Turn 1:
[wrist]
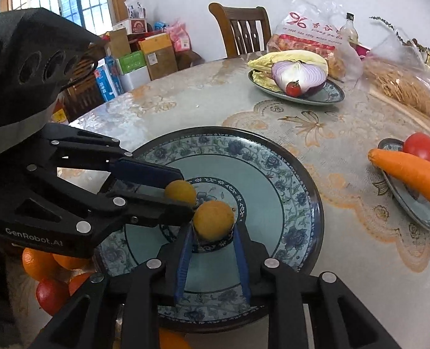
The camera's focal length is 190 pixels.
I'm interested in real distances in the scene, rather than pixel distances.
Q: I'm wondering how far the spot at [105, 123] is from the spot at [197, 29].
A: Approximately 155.8 cm.
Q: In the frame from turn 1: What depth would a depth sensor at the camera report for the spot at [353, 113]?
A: Somewhere near 25.1 cm.
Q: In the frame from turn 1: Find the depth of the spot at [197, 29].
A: 130.1 cm, roughly.
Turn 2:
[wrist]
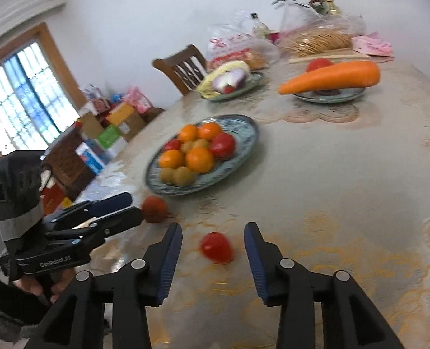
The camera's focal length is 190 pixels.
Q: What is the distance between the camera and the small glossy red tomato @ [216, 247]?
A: It's 13.8 cm away.
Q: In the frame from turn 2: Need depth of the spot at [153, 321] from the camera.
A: It's 12.2 cm away.
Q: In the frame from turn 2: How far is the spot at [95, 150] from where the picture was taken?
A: I'd say 144.1 cm.
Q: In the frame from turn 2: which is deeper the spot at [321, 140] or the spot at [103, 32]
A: The spot at [103, 32] lies farther out.
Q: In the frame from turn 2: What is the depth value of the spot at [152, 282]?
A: About 6.9 cm.
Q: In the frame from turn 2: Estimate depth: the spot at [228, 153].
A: The depth is 22.5 cm.
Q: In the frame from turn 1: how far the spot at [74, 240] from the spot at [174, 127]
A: 19.2 cm or so.
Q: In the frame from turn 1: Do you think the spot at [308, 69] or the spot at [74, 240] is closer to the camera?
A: Closer: the spot at [74, 240]
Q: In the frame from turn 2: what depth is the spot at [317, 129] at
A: Around 22.2 cm.
